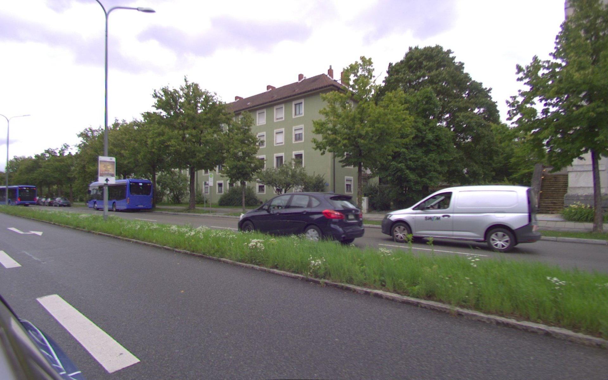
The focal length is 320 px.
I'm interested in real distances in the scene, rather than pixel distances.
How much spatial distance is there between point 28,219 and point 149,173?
16384mm

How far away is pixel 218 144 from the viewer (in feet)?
90.4

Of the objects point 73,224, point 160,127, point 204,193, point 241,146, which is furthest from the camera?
point 204,193

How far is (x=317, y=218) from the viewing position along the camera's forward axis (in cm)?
835

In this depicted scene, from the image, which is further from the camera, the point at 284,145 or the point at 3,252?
the point at 284,145

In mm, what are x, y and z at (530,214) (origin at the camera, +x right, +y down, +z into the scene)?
(5897, 629, 8060)

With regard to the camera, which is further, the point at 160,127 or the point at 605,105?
the point at 160,127

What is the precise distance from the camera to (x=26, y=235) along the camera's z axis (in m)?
12.1

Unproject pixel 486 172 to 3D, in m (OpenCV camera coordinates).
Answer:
(14.92, -1.31, 25.21)

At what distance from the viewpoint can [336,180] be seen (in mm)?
34363

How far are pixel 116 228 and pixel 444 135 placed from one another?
1998 cm

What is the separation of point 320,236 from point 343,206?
4.61 feet

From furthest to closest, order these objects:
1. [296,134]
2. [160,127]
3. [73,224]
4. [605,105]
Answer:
[296,134] > [160,127] > [73,224] > [605,105]

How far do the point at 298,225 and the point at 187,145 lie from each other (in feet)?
82.1

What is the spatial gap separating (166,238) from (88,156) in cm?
4022

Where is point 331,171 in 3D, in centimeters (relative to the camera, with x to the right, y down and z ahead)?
(337, -177, 3355)

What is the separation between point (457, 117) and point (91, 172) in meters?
41.9

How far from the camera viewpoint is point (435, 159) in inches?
854

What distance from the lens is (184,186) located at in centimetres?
4675

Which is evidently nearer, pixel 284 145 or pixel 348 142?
pixel 348 142

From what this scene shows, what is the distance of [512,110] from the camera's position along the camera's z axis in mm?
12759

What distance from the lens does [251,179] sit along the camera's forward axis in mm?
25069

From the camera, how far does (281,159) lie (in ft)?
131
